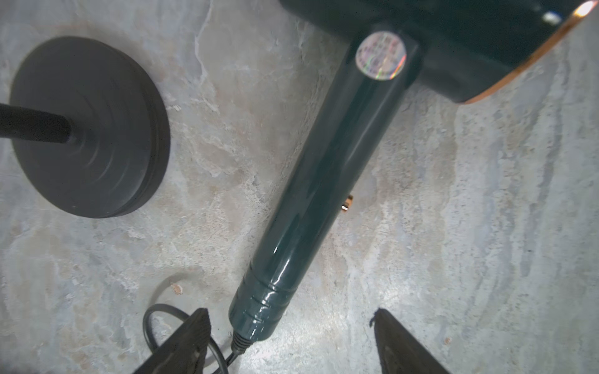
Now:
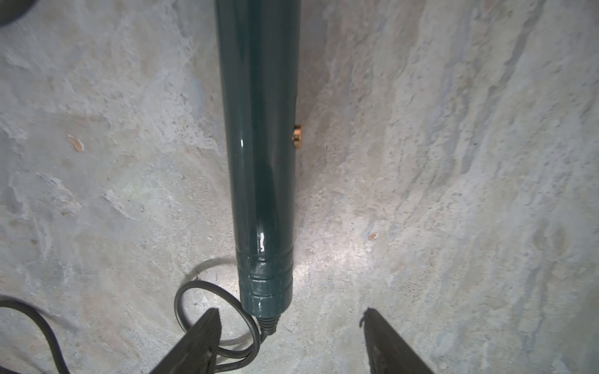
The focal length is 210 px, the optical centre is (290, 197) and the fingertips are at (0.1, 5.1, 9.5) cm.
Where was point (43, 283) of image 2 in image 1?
out of view
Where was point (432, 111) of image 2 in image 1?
[480, 229]
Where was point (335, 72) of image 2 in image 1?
[388, 211]
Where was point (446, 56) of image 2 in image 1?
[483, 187]
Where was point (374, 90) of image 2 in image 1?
[425, 220]
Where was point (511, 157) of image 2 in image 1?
[568, 257]
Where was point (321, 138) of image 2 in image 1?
[383, 262]
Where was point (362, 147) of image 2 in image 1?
[422, 265]
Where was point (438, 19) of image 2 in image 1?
[470, 163]
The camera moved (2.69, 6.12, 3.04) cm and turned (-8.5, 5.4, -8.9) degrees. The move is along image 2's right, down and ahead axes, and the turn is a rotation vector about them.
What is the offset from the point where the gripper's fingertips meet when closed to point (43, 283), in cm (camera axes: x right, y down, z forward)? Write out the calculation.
Match in image 1: out of view, so can't triangulate
Depth ≈ 17.1 cm
Right of the camera ≈ -20.2 cm
Down from the camera ≈ 6.5 cm
Offset = (right, down, depth) − fingertips = (-20.2, 6.5, 17.1) − (0.1, 5.1, 9.5) = (-20.3, 1.4, 7.6) cm
Between the fingers? no
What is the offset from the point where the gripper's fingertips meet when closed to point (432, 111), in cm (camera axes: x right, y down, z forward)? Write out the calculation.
Match in image 1: (480, 229)
Lens distortion: small
Corrected for the turn = (480, 229) rotated by (8.5, -5.4, 8.9) degrees = (439, 221)
Shift in y = 221 − 111 = 110 px
Pixels from centre = 221 − 197 = 24 px
Depth = (focal length × move down − pixels from centre × move ahead) / shift = (210 × 6.12 − 24 × 3.04) / 110 = (1285.2 − 72.96) / 110 = 1212.24 / 110 = 11.0 cm
Right of the camera ≈ 7.4 cm
Down from the camera ≈ -4.3 cm
Offset = (right, down, depth) − fingertips = (7.4, -4.3, 11.0) − (0.1, 5.1, 9.5) = (7.3, -9.4, 1.5) cm
Between the fingers? no
